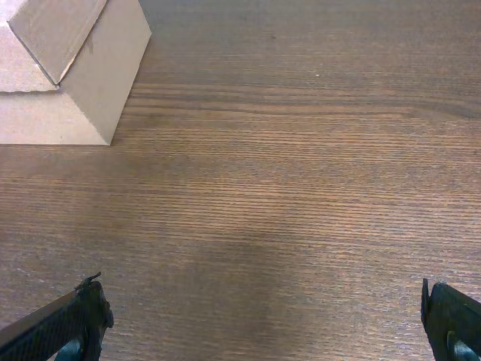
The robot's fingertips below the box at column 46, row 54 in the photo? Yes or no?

Yes.

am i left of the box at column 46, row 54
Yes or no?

No.

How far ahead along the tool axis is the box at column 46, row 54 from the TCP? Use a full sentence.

Along the gripper's pointing direction, the box at column 46, row 54 lies ahead of the fingertips by 0.118 m.

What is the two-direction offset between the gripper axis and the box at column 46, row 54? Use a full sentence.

To center the box at column 46, row 54 on the tool axis, the gripper moves 0.123 m to the left and 0.060 m up.

